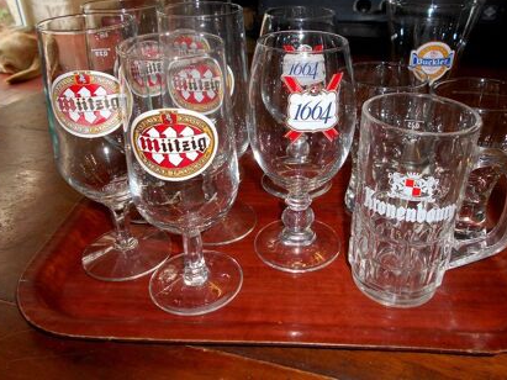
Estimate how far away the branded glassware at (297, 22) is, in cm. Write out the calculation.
Edges: (283, 6), (283, 198)
True span ≈ 17.4 cm
Apparent span = 198 − 6 = 192 px
Focal length ≈ 440 px
Distance from the camera = focal length × true span / apparent span = 440 × 17.4 / 192 = 39.9 cm
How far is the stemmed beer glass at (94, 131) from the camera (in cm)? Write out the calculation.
Edges: (81, 14), (125, 281)
True span ≈ 18.3 cm
Apparent span = √((125 − 81)² + (281 − 14)²) = 271 px
Distance from the camera = focal length × true span / apparent span = 440 × 18.3 / 271 = 29.7 cm
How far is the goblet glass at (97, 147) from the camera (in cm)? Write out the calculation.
Edges: (80, 13), (125, 280)
True span ≈ 18.3 cm
Apparent span = √((125 − 80)² + (280 − 13)²) = 271 px
Distance from the camera = focal length × true span / apparent span = 440 × 18.3 / 271 = 29.7 cm
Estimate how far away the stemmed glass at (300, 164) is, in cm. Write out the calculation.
Edges: (300, 29), (300, 272)
True span ≈ 17.1 cm
Apparent span = 272 − 29 = 243 px
Distance from the camera = focal length × true span / apparent span = 440 × 17.1 / 243 = 31.0 cm
